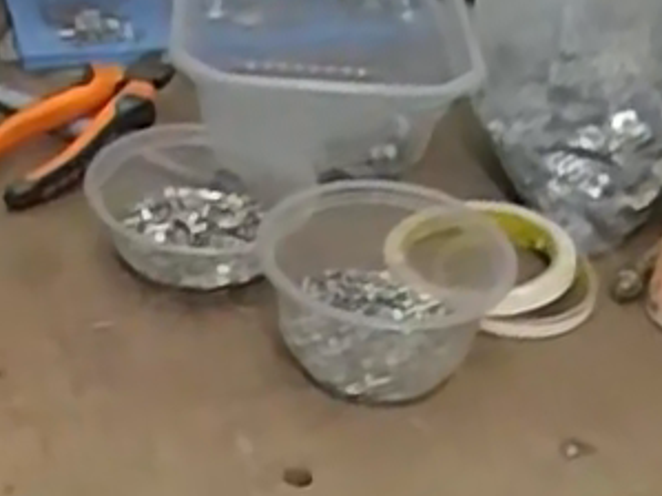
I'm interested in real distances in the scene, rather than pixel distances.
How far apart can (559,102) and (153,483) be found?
322mm

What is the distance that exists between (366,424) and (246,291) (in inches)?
3.88

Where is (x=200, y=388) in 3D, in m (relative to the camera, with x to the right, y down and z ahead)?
(-0.060, 0.064, 0.593)

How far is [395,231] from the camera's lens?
67.6 cm

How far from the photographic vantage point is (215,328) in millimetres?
627

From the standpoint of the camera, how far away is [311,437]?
1.915 feet

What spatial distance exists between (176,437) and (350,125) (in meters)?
0.23

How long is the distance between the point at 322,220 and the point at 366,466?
0.13 metres

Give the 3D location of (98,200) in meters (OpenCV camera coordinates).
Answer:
(-0.117, -0.024, 0.652)

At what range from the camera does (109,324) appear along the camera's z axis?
0.63 meters

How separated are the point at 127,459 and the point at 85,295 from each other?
12.1cm

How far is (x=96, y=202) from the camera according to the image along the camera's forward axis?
653mm

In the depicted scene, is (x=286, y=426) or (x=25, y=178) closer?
(x=286, y=426)

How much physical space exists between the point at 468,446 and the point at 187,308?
15.8cm

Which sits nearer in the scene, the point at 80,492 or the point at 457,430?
the point at 80,492

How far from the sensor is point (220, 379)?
1.958 ft

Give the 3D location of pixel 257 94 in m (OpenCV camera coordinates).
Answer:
(-0.039, -0.083, 0.701)

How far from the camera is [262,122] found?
28.29 inches

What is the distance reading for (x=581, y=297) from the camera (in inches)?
26.24

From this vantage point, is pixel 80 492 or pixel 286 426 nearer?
pixel 80 492

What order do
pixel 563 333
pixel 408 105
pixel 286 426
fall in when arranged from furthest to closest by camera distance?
pixel 408 105, pixel 563 333, pixel 286 426

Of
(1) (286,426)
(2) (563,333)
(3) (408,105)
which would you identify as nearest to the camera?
(1) (286,426)

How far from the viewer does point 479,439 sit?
1.914 feet
